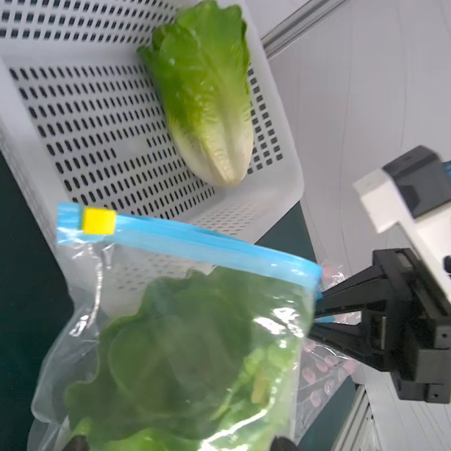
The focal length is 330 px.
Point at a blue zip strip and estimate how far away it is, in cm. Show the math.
Location: (142, 231)
Endpoints: (57, 221), (321, 270)
Apparent span = √((321 − 57)² + (270 − 221)²) = 269 px
Physical span ≈ 11.8 cm
Depth = focal length × physical span / apparent span = 330 × 11.8 / 269 = 14.5 cm
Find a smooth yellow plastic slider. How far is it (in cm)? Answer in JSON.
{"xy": [97, 217], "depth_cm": 12.7}
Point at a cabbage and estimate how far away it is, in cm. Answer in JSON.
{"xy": [197, 56], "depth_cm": 32.0}
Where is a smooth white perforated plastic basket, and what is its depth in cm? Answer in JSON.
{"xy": [52, 68], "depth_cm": 30.1}
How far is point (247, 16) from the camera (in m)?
0.390
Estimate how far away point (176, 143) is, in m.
0.402
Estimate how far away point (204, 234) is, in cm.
13.9
